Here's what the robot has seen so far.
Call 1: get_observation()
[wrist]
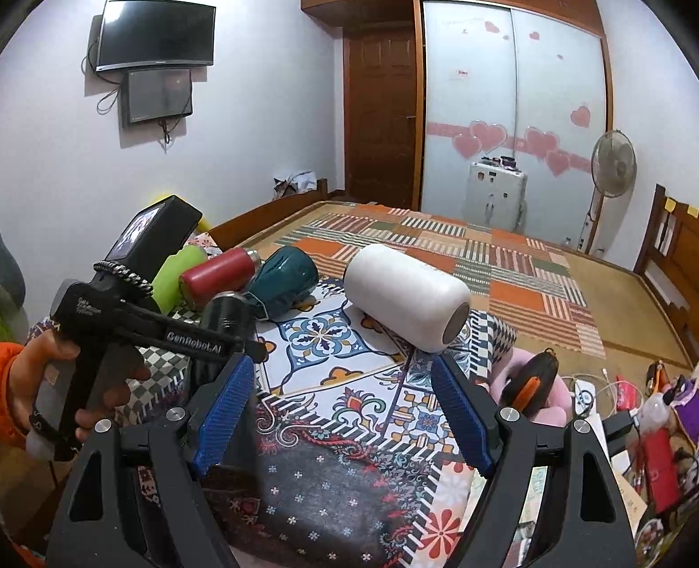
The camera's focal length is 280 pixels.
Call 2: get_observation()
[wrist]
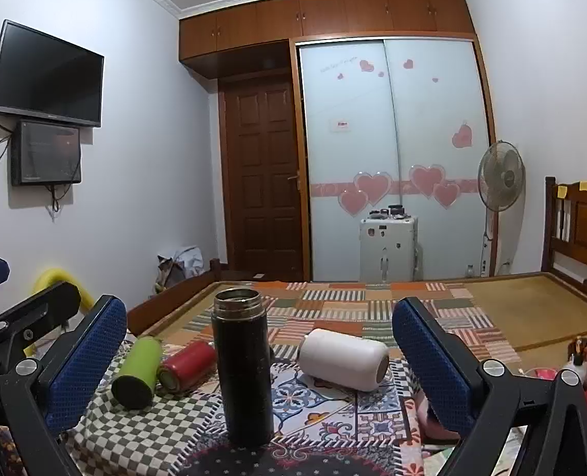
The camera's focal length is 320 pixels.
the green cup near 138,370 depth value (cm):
42.1
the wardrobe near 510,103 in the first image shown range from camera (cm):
142.1
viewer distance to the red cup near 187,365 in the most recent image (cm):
47.3
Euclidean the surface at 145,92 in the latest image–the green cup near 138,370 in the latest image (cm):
214.7
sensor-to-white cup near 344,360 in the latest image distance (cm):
45.9
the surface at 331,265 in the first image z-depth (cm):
86.9
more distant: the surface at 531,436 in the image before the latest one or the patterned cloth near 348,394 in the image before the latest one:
patterned cloth near 348,394 in the image before the latest one
